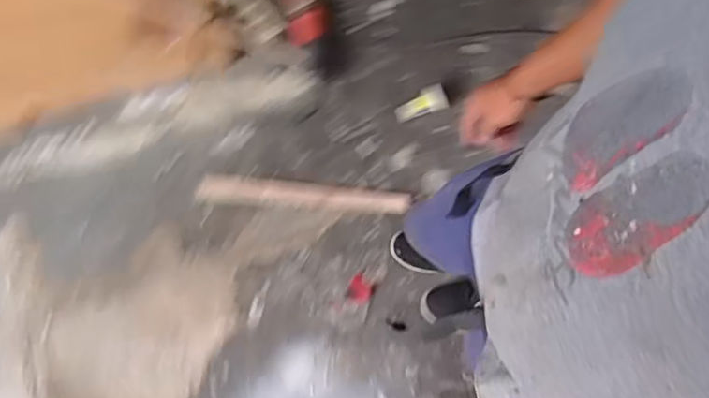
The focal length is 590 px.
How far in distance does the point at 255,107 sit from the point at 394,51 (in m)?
0.399

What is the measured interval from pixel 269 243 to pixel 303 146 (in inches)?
10.12

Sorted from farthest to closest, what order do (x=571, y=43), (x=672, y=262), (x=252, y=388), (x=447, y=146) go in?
(x=447, y=146) → (x=252, y=388) → (x=571, y=43) → (x=672, y=262)

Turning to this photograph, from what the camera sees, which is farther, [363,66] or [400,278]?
[363,66]

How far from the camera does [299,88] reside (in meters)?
1.571

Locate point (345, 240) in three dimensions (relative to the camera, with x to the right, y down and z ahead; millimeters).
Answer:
(-23, 100, 1445)

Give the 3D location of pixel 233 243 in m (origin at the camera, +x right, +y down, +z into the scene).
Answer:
(-0.290, 0.108, 1.433)

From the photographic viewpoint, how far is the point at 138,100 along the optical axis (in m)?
1.518

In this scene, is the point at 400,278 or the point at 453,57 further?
the point at 453,57

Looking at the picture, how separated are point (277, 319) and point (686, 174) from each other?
123.7 cm

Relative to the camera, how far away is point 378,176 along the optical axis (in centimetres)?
148.8

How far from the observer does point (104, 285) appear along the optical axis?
134.9 cm

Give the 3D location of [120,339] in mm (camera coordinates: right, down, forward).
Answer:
(-521, 313, 1333)

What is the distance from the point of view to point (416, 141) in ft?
4.922

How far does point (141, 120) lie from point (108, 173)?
0.521ft

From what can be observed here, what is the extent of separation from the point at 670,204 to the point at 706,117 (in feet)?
0.137

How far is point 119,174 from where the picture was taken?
1511mm

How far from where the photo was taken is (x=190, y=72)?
1600mm

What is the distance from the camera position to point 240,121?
155.0 cm

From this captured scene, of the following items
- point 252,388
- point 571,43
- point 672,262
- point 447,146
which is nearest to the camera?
point 672,262

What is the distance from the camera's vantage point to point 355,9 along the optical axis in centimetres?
160.2

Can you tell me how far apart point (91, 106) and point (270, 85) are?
459mm

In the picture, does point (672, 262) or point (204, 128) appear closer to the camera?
point (672, 262)
